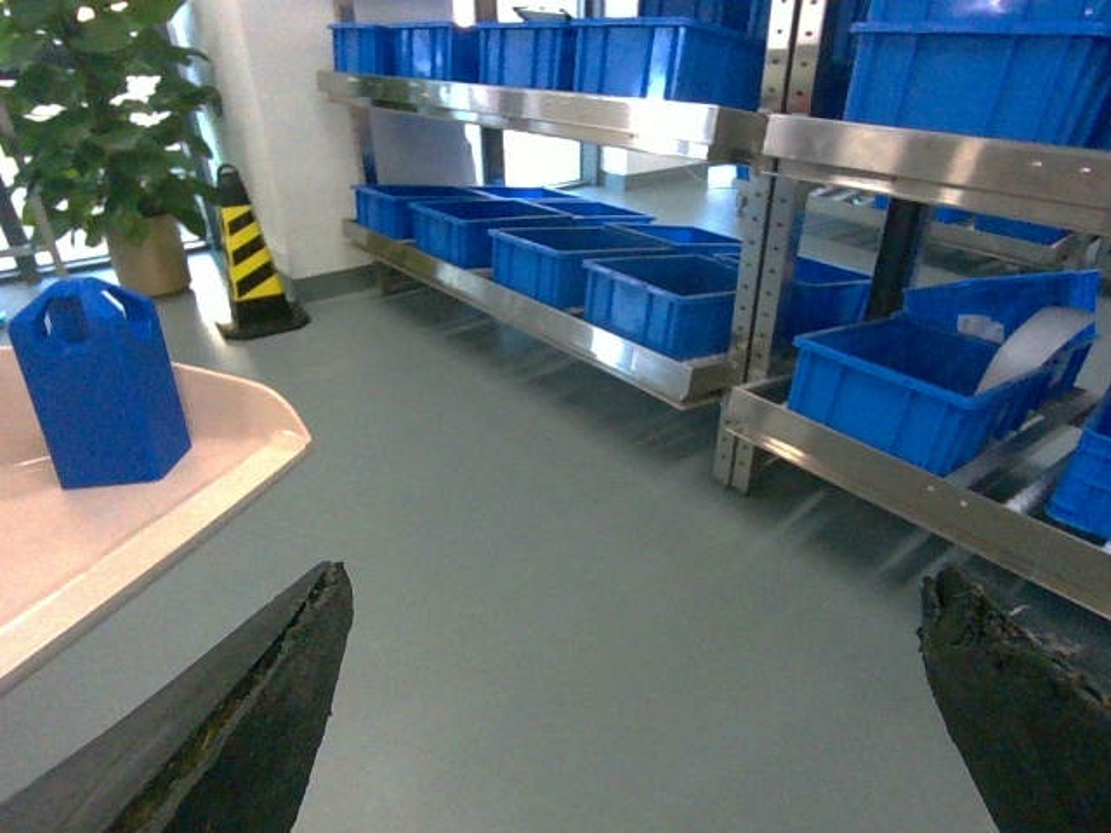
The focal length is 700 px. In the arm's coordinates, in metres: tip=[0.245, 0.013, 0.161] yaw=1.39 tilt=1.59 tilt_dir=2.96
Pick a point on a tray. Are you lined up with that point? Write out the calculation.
Tray: pixel (106, 504)
Going straight down, the gripper lands: below the picture
Gap right in the picture ≈ -0.205 m
Gap up in the picture ≈ 0.157 m
Picture right, in the arm's axes = (cos(yaw), sin(yaw)) = (cos(1.39), sin(1.39)) = (0.180, 0.984)
Picture up, in the arm's axes = (-sin(yaw), cos(yaw)) = (-0.984, 0.180)
Move = gap right · picture right + gap up · picture up = -0.205 · (0.180, 0.984) + 0.157 · (-0.984, 0.180) = (-0.191, -0.173) m
Target = tip + move = (0.245, 0.013) + (-0.191, -0.173) = (0.054, -0.160) m
Length of the move = √((-0.191)² + (-0.173)²) = 0.258 m
Lined up (within 0.02 m)? 0.258 ≥ 0.02, so no
